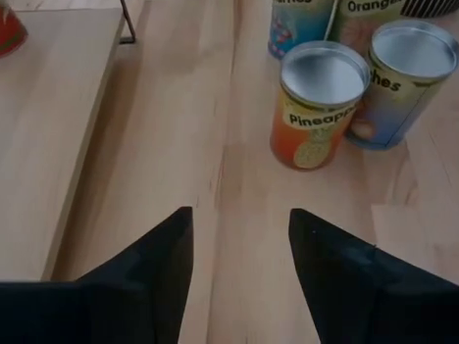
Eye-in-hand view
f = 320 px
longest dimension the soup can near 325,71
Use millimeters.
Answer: 112 millimeters
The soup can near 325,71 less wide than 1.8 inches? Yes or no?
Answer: No
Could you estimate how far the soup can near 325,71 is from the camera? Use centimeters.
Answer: 25.0 centimeters
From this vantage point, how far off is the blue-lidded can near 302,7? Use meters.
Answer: 0.326 meters
